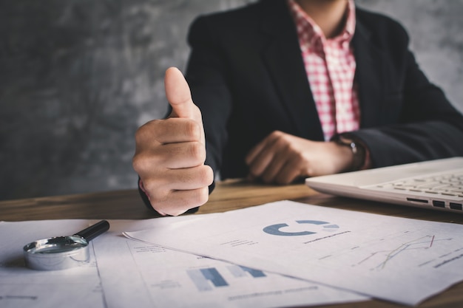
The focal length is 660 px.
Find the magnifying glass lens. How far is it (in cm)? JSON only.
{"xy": [57, 245], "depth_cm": 70.3}
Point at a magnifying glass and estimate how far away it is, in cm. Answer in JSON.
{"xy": [63, 249], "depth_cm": 69.2}
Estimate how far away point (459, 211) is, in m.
0.83
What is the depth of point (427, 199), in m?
0.85
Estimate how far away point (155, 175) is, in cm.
86.3
